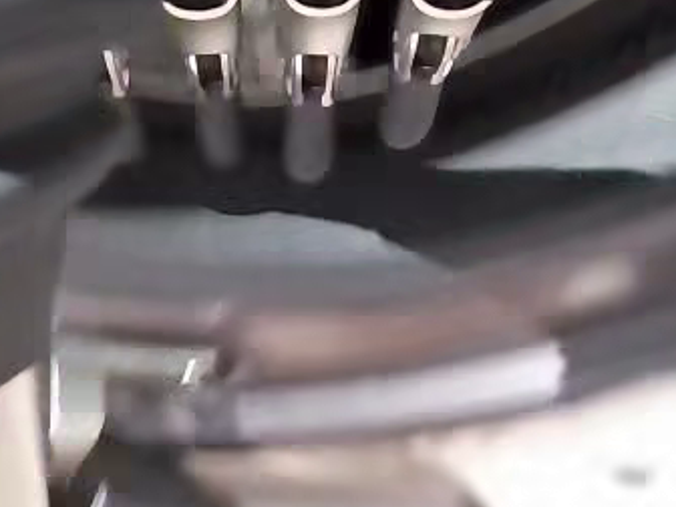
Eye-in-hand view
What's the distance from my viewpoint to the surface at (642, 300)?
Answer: 16.6 centimetres
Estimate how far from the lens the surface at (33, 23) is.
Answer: 4.7 centimetres
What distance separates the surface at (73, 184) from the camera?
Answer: 5.8 centimetres
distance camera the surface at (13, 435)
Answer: 6.9 centimetres
